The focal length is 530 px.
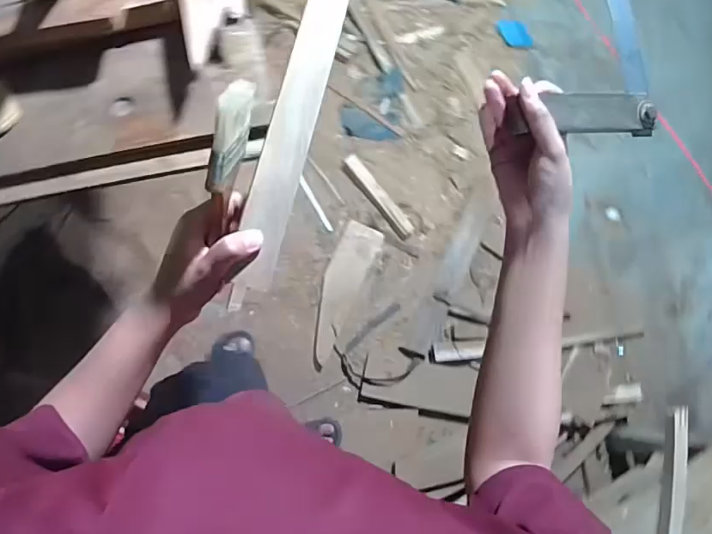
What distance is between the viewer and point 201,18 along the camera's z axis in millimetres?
555

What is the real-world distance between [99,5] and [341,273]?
3.299 feet

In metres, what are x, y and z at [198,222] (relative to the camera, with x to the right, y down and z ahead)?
(-0.128, -0.035, 0.416)

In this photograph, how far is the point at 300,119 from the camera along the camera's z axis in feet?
1.341

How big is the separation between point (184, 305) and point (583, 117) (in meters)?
0.370

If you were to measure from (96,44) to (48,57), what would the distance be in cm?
6.7

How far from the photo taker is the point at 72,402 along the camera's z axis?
37.2 centimetres

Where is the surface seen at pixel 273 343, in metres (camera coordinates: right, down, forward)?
(-0.217, 0.208, 1.398)

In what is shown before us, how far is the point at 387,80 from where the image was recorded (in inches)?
60.75

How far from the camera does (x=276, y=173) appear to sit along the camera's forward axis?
0.407 meters

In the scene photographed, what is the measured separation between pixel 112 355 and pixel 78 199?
109.6 centimetres

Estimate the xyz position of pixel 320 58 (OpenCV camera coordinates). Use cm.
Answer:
(-2.7, -17.3, 41.5)

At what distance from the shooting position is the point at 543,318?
0.430 metres

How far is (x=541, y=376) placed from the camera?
42.6 centimetres

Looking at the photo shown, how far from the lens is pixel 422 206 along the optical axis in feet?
4.924

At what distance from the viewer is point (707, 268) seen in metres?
1.573

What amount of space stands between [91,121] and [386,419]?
1.077 m
